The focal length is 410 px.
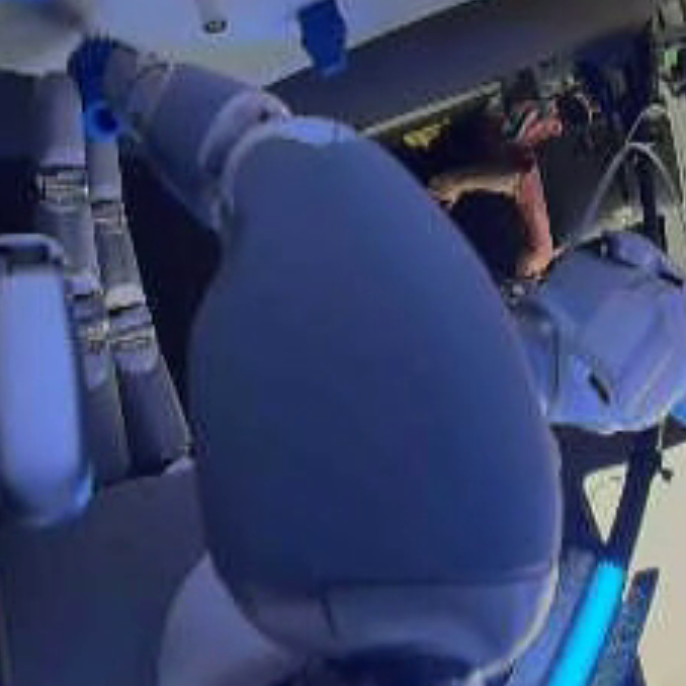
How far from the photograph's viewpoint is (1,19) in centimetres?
7.1

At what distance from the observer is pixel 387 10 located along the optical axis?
0.19 meters

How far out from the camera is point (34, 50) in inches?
3.66

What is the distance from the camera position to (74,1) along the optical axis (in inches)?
3.23
